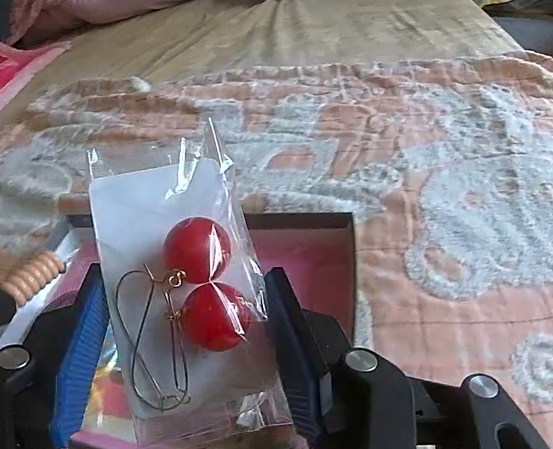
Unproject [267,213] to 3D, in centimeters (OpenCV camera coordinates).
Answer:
(-0.8, -1.0, 38.6)

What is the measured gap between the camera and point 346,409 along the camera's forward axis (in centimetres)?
7.6

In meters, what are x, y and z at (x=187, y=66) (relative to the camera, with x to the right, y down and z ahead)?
(-0.166, -0.304, 0.769)

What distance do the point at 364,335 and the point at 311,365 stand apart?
0.823ft

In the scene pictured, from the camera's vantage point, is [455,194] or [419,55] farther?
[419,55]

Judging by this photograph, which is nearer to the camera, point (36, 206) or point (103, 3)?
point (36, 206)

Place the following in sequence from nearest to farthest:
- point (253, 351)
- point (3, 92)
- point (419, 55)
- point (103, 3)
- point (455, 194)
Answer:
point (253, 351)
point (455, 194)
point (419, 55)
point (3, 92)
point (103, 3)

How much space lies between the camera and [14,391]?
2.51 inches

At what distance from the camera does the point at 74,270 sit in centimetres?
40.6

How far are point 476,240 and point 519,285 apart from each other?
65 millimetres

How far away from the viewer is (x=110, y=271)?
123 mm

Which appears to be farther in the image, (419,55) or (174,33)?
(174,33)

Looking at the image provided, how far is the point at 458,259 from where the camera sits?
0.357 m

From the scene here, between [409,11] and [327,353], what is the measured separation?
3.071 ft

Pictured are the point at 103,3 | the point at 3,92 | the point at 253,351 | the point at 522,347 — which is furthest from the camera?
the point at 103,3

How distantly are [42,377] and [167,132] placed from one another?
541 millimetres

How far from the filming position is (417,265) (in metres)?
0.361

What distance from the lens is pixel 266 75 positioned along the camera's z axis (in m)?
0.662

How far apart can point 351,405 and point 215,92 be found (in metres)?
0.624

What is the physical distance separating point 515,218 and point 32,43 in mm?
1415

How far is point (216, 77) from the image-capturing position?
0.677 m

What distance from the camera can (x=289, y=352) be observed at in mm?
95

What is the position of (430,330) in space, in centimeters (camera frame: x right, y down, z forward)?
(12.2, 8.4, 31.3)
